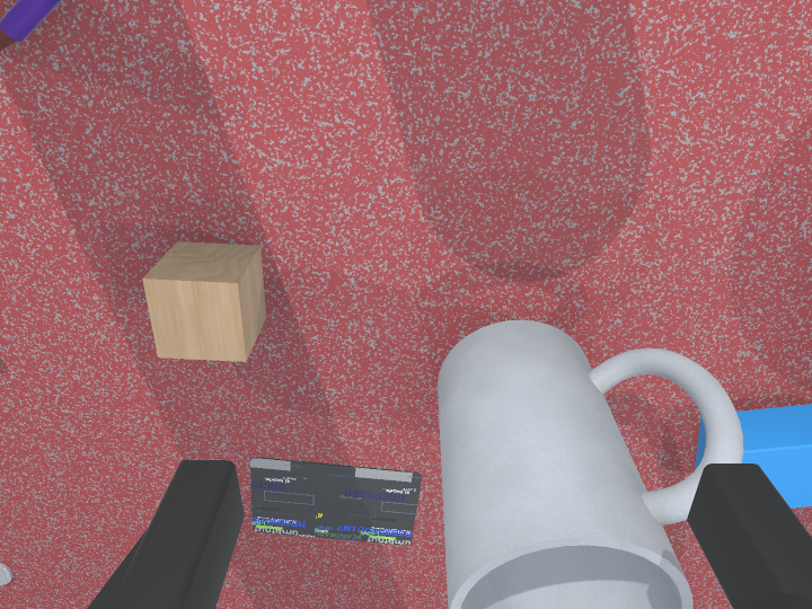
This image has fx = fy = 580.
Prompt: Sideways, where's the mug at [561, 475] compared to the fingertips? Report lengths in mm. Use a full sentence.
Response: The left/right displacement of the mug at [561, 475] relative to the tool tip is 35 mm right.

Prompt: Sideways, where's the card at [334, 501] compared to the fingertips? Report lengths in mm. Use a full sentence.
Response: The left/right displacement of the card at [334, 501] relative to the tool tip is 48 mm left.

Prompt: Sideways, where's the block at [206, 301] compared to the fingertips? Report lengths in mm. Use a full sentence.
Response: The left/right displacement of the block at [206, 301] relative to the tool tip is 82 mm left.

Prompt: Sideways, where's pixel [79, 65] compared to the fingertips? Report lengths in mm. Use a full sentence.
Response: The left/right displacement of pixel [79, 65] relative to the tool tip is 124 mm left.

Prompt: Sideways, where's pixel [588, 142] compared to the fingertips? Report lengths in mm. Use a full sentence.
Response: The left/right displacement of pixel [588, 142] relative to the tool tip is 55 mm right.

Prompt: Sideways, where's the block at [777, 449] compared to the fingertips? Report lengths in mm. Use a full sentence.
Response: The left/right displacement of the block at [777, 449] relative to the tool tip is 146 mm right.

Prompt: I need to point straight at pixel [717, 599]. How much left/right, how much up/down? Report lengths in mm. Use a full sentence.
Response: For a straight-on approach to pixel [717, 599], shift the end effector 169 mm right and 235 mm down.

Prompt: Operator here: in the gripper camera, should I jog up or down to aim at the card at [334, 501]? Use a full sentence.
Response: To point straight at the card at [334, 501], the robot's hand shifts in its camera picture down.

